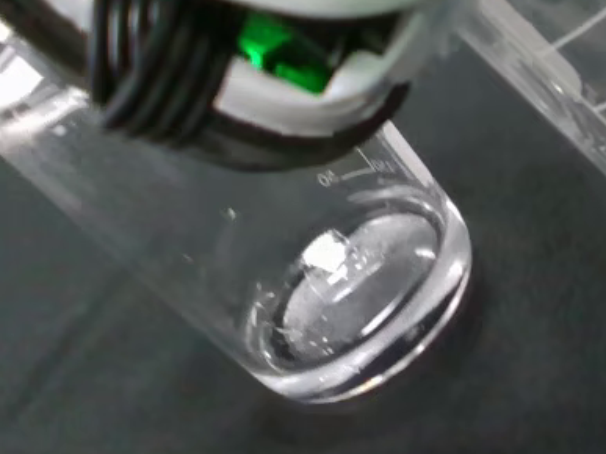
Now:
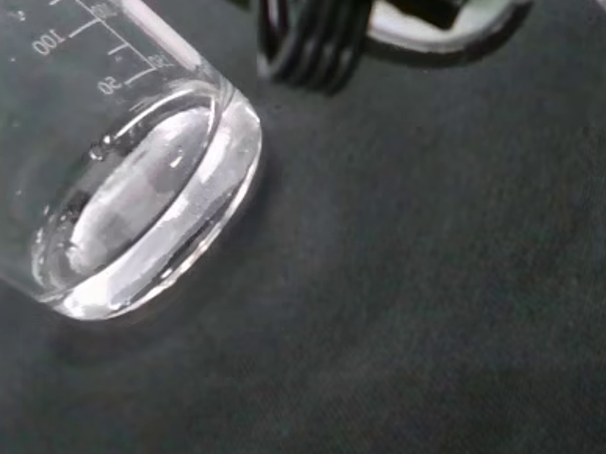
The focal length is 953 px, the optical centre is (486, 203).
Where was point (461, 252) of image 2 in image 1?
out of view
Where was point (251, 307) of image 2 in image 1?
[475, 425]
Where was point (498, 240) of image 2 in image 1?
out of view
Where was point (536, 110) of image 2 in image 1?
out of view
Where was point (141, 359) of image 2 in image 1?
[358, 453]
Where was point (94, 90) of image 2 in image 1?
[341, 195]
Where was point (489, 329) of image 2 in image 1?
out of view
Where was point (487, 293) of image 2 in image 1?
out of view
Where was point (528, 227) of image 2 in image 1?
out of view
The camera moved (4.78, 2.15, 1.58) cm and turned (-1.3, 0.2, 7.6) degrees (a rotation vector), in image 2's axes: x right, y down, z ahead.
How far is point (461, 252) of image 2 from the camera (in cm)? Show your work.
Match in image 1: out of view, so can't triangulate
Depth by eye ~ 16.0 cm
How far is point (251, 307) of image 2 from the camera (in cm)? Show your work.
Match in image 1: (475, 425)
Lens distortion: small
Corrected for the turn = (475, 425) rotated by (1.3, -0.2, -7.6) degrees = (500, 402)
Parallax in x = 500 - 251 = 249 px
Pixels from centre = 500 - 486 = 14 px
Depth = (focal length * move right - pixels from centre * move ahead) / parallax = (953 * 4.78 - 14 * 1.58) / 249 = (4555.34 - 22.12) / 249 = 4533.22 / 249 = 18.2 cm
